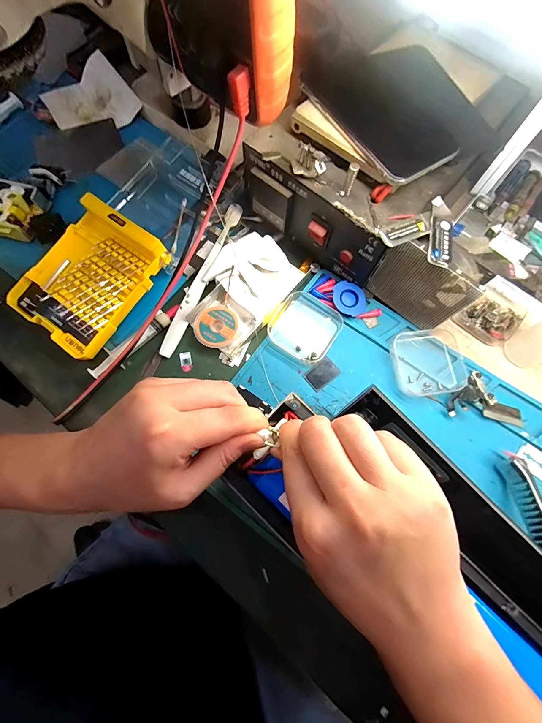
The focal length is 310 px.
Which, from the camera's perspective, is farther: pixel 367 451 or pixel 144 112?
pixel 144 112

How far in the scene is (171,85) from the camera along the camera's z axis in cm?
30.0

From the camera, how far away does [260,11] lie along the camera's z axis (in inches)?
6.19

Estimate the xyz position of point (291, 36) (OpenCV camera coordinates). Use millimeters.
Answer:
(12, -190, 179)

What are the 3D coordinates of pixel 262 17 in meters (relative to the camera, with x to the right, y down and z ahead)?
(-0.005, -0.179, 0.160)

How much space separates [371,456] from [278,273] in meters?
0.237

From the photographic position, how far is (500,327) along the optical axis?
1.056 ft

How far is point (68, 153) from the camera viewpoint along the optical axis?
15.42 inches

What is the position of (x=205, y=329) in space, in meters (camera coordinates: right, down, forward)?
(-0.065, -0.032, 0.304)

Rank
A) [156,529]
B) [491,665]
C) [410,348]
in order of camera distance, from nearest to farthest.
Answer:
[491,665], [410,348], [156,529]

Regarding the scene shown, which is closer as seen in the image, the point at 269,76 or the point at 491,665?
the point at 491,665

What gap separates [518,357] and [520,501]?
13.6cm

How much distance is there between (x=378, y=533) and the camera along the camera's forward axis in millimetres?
134

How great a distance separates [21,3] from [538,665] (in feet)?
1.931

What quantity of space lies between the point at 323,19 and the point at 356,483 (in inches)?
16.11

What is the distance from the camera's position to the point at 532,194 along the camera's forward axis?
1.176ft

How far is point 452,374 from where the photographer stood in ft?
0.988

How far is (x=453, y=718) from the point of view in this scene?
139mm

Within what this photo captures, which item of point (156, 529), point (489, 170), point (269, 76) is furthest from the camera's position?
point (156, 529)

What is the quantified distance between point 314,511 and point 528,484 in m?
0.223

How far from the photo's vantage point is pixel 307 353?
1.011ft

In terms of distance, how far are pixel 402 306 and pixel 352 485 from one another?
21.7cm

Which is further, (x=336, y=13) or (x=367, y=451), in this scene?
(x=336, y=13)
